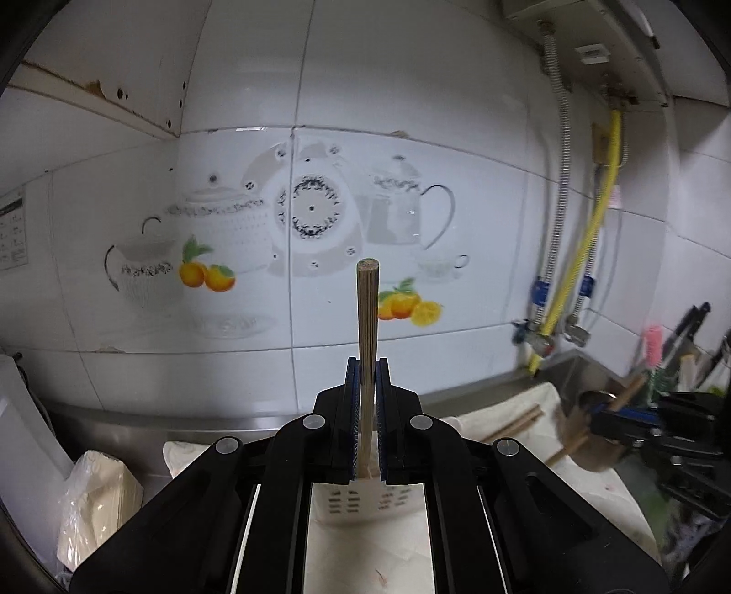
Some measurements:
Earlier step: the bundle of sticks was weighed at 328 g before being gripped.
- From the surface at 438,383, how far is the white slotted utensil holder at 366,503? Don't use digits.
- twenty-two centimetres
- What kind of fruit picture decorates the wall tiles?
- The tiles show orange citrus fruits, some with green leaves.
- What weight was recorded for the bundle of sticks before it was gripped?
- The recorded weight was 328 g.
- Give me the range from the camera to the white slotted utensil holder at 366,503. Don't use digits.
- twenty-seven centimetres
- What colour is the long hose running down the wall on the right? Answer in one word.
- Yellow
- camera to the surface at 552,294 distance pls
Don't use digits.
- forty-five centimetres
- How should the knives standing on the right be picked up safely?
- Take them by their black handles and keep clear of the blades.
